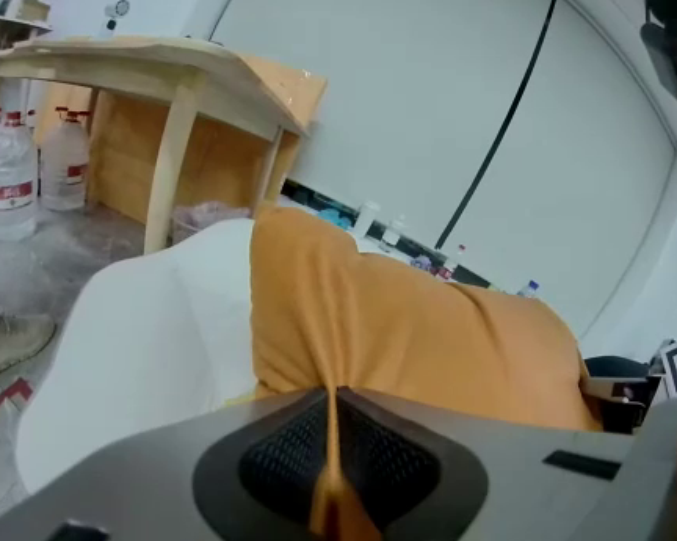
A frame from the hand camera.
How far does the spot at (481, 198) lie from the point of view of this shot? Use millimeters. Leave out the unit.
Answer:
1217
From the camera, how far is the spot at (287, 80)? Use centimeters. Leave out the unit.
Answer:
87
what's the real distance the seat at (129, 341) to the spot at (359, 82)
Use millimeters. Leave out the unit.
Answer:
1388
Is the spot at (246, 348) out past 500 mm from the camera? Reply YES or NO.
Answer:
NO
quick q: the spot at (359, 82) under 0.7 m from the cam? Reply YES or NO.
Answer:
NO
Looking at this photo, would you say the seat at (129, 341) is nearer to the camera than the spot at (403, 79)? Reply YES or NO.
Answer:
YES
